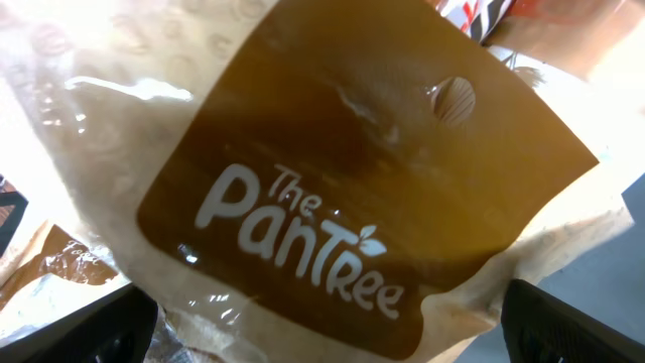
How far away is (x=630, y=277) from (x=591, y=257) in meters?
0.013

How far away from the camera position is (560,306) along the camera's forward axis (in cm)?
7.4

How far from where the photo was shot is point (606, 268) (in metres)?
0.114

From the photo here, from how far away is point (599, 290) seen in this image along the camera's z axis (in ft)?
0.378

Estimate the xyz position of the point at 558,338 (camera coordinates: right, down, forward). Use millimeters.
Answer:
(51, 34, 70)

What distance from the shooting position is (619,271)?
0.370 ft

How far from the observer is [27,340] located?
0.199 ft

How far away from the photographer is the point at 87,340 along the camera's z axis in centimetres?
6.8

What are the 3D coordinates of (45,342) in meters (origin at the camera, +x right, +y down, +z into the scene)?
(-0.052, 0.030, 0.060)

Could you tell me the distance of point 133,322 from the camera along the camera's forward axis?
0.273 feet

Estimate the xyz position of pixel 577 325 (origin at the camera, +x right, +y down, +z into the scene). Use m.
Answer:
(0.052, 0.029, 0.066)

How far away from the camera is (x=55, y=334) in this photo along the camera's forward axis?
0.206 feet

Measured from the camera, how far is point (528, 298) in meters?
0.080
